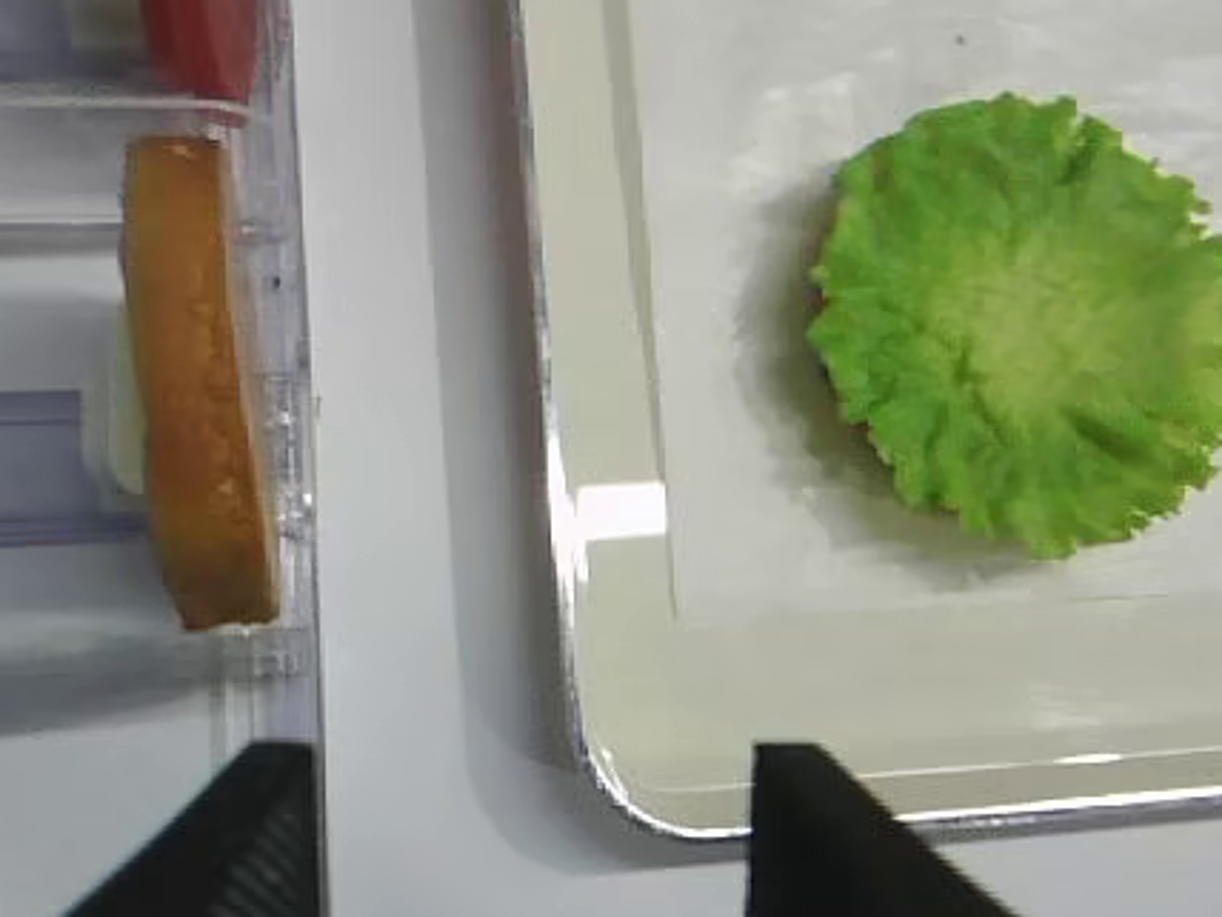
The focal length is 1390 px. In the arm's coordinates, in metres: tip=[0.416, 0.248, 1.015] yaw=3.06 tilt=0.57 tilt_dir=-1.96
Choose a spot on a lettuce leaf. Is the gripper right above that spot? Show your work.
Lettuce leaf: at (1037, 335)
Spot straight below the gripper: (359, 792)
Error right in the image ≈ 0.164 m
Error up in the image ≈ 0.109 m
Image right, in the arm's axes = (cos(yaw), sin(yaw)) = (cos(3.06), sin(3.06)) = (-0.997, 0.082)
Image up, in the arm's axes = (-sin(yaw), cos(yaw)) = (-0.082, -0.997)
Move = error right * image right + error up * image up = 0.164 * (-0.997, 0.082) + 0.109 * (-0.082, -0.997) = (-0.172, -0.095) m
Target = tip + move = (0.416, 0.248) + (-0.172, -0.095) = (0.244, 0.153) m
Distance to move = sqrt((-0.172)^2 + (-0.095)^2) = 0.196 m
Lined up (within 0.02 m)? 0.196 >= 0.02, so no
